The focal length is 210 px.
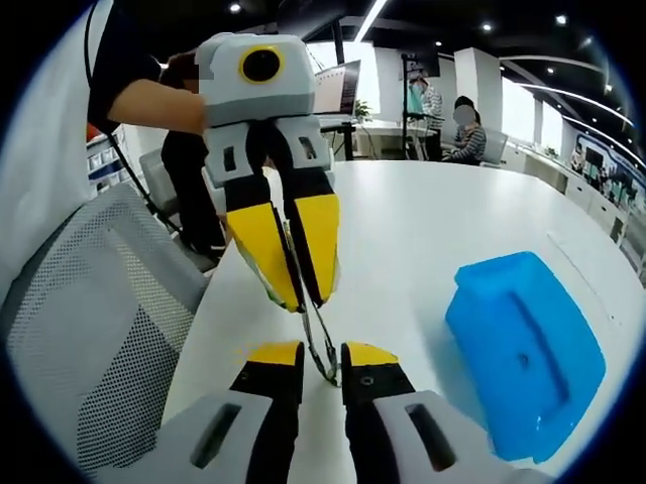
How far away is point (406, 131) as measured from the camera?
1.700 m

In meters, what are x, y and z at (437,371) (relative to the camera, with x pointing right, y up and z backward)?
(0.085, -0.094, -0.123)

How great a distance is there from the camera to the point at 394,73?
9.729 feet

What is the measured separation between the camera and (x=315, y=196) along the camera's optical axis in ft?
0.332

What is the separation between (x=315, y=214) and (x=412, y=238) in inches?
8.12

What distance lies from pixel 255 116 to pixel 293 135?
32 millimetres

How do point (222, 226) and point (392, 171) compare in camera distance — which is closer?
point (392, 171)

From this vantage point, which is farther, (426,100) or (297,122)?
(426,100)

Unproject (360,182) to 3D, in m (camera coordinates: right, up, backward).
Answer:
(0.080, 0.140, -0.446)

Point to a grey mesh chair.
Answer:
(92, 334)

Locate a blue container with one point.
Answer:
[525,348]

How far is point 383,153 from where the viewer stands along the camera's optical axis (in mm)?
2443

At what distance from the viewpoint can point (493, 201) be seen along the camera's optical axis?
1.163 ft

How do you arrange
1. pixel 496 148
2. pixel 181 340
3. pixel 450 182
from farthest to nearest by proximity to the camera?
pixel 496 148 → pixel 450 182 → pixel 181 340

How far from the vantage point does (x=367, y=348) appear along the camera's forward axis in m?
0.095

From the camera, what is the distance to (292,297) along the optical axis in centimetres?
7.8

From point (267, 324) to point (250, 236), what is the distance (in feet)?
0.386

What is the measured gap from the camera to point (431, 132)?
1.757 metres

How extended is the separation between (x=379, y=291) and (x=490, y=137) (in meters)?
2.273
